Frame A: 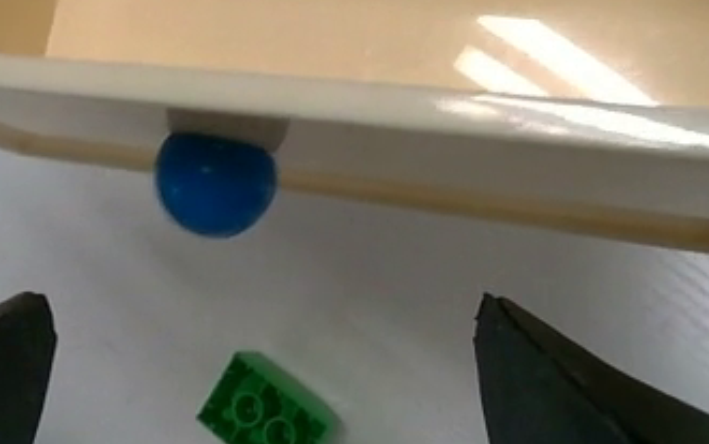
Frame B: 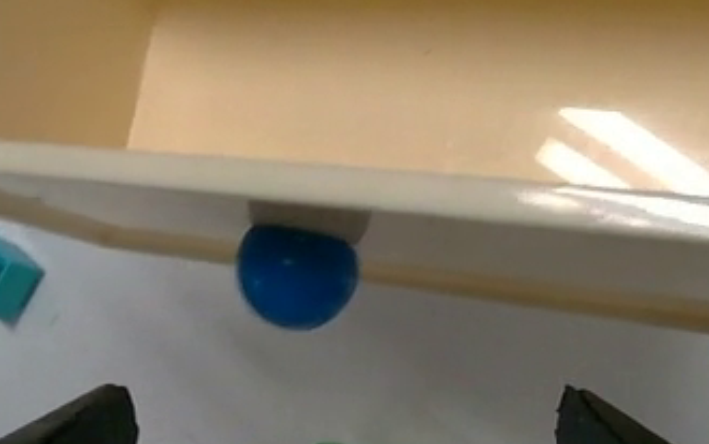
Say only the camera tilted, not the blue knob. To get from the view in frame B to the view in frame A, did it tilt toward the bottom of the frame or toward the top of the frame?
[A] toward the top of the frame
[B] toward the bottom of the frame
B
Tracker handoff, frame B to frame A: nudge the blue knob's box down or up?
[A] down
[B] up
B
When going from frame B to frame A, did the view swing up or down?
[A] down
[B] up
A
